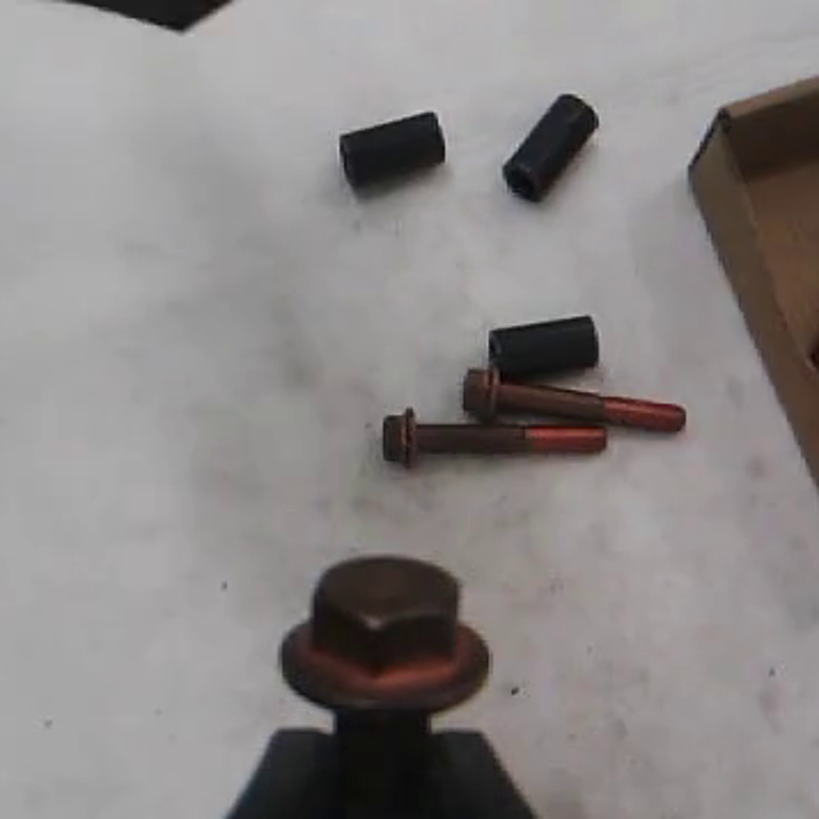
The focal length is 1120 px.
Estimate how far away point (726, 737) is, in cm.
35.6
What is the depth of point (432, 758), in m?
0.107
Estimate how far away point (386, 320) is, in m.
0.384
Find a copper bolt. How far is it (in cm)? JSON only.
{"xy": [384, 645], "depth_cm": 9.9}
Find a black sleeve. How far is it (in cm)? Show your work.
Position in the image: (544, 347)
Edge pixels: (490, 358), (597, 342)
Span in pixels = sqrt((597 - 490)^2 + (358 - 342)^2) = 108 px
True span ≈ 3.5 cm
Distance from the camera = focal length * true span / span in pixels = 1120 * 3.5 / 108 = 36.3 cm
